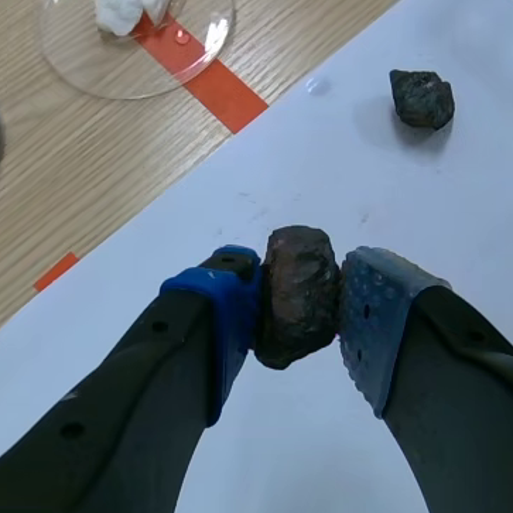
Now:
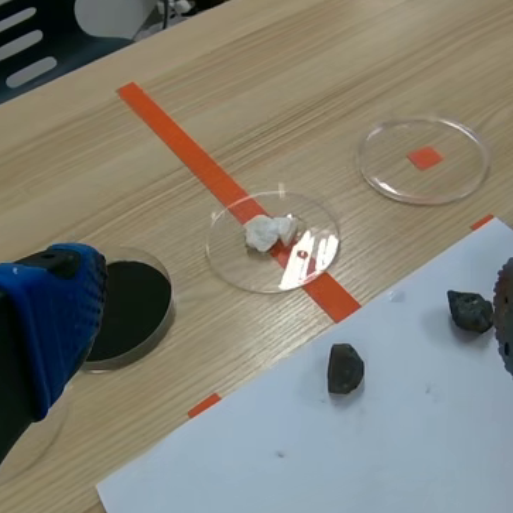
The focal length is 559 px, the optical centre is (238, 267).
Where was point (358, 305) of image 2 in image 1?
[264, 105]
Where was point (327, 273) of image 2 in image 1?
[218, 61]
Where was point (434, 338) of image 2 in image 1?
[371, 141]
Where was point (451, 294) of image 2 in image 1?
[395, 76]
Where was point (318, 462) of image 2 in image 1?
hidden
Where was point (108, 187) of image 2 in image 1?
out of view
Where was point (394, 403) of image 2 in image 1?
hidden
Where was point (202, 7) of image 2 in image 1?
out of view
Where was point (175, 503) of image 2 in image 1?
[29, 411]
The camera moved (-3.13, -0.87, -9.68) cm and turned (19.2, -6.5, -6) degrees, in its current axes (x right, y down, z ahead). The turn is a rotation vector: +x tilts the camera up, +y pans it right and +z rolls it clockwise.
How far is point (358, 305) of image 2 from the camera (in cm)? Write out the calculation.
Same point in image 1: (264, 105)
Lens distortion: small
Without the rotation = (264, 105) rotated by (-19.2, 6.5, 6) degrees = (333, 303)
Disparity in x = 333 − 358 = -25 px
Pixels from centre = 333 − 238 = 95 px
Depth = (focal length × move right − pixels from centre × move ahead) ÷ disparity = (559 × (-3.13) − 95 × (-9.68)) ÷ (-25) = (-1749.67 − (-919.6)) ÷ (-25) = -830.07 ÷ (-25) = 33.2 cm
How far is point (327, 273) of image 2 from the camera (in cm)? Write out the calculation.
Same point in image 1: (218, 61)
Lens distortion: small
Without the rotation = (218, 61) rotated by (-19.2, 6.5, 6) degrees = (292, 259)
Disparity in x = 292 − 327 = -35 px
Pixels from centre = 292 − 238 = 54 px
Depth = (focal length × move right − pixels from centre × move ahead) ÷ disparity = (559 × (-3.13) − 54 × (-9.68)) ÷ (-35) = (-1749.67 − (-522.72)) ÷ (-35) = -1226.95 ÷ (-35) = 35.1 cm
